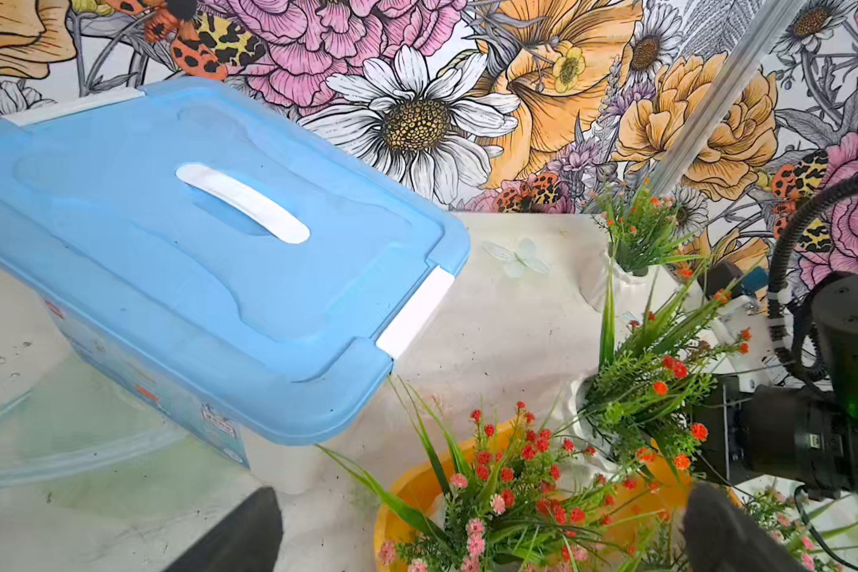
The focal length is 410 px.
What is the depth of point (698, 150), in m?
0.850
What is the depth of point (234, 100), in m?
0.404
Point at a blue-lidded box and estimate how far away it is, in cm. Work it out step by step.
Position in the image: (238, 268)
Endpoints: (9, 115), (390, 370)
Size in the image = sqrt((390 - 9)**2 + (370 - 115)**2) = 458 px
Actual size ~ 33.0 cm
Depth = focal length * actual size / size in the image = 410 * 33.0 / 458 = 29.5 cm
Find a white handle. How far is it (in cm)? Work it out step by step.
Position in the image: (201, 177)
Endpoints: (184, 164), (308, 239)
Size in the image = sqrt((308 - 184)**2 + (239 - 164)**2) = 145 px
Actual size ~ 11.5 cm
Depth = focal length * actual size / size in the image = 410 * 11.5 / 145 = 32.5 cm
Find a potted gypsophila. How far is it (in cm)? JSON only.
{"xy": [637, 218], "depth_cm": 62.1}
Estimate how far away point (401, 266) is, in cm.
33.2
